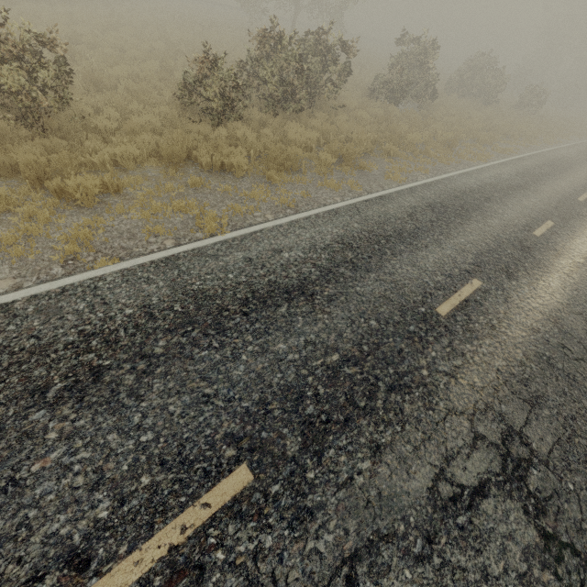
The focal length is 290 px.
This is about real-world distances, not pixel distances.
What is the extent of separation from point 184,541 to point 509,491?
3564mm

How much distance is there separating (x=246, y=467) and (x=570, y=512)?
3.80 meters

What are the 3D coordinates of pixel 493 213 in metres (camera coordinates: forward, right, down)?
(9.03, 6.17, -2.47)

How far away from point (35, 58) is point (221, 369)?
906 centimetres

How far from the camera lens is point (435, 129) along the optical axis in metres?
15.6

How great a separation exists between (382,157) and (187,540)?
1226cm

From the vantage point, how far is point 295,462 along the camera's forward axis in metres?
3.12

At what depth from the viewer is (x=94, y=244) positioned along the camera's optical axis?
5102mm

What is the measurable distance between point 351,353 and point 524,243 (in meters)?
6.92

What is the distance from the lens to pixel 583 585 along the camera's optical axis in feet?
9.71

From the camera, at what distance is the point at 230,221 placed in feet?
20.8

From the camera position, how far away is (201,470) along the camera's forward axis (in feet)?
9.53

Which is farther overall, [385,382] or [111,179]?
[111,179]

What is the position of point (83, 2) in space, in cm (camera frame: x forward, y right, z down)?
(1978, -1413, -1963)

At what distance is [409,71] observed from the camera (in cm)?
1903

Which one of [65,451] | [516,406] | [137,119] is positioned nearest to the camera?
[65,451]

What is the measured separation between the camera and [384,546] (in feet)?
9.18

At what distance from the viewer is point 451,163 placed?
12.6 m

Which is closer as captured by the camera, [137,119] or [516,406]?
[516,406]

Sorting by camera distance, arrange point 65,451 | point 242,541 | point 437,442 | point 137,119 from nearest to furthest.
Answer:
point 242,541 < point 65,451 < point 437,442 < point 137,119

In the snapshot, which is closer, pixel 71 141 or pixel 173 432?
pixel 173 432

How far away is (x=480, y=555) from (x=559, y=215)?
1151 cm
